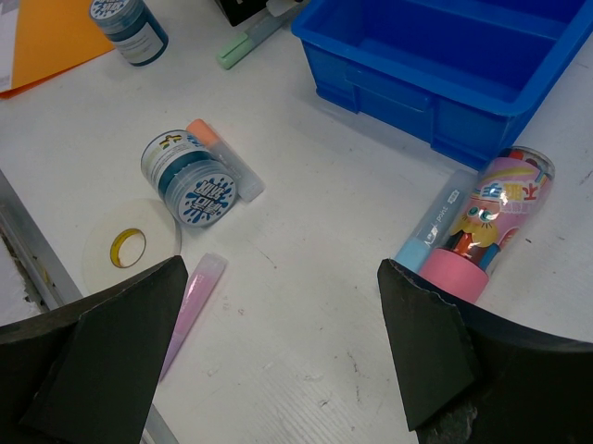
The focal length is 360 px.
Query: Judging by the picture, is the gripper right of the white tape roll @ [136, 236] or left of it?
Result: right
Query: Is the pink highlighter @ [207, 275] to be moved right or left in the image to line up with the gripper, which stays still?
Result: right
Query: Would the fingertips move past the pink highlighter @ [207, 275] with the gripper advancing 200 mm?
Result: yes
